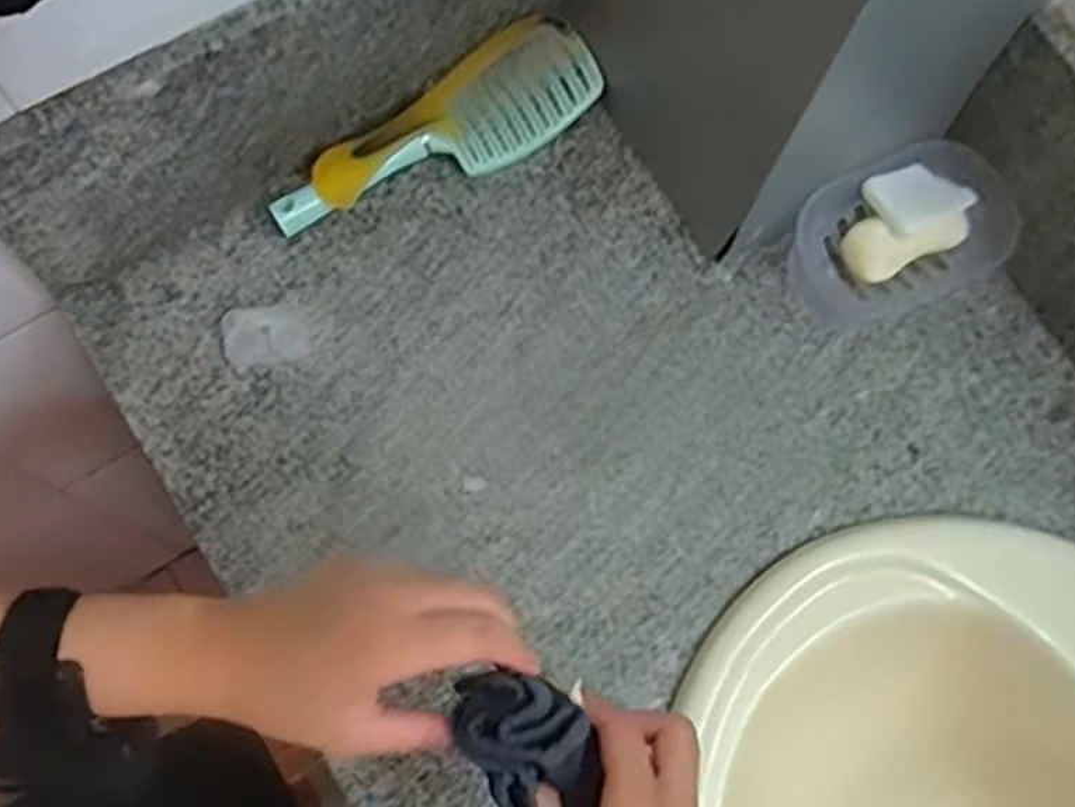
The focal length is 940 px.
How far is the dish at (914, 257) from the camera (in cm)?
67.0
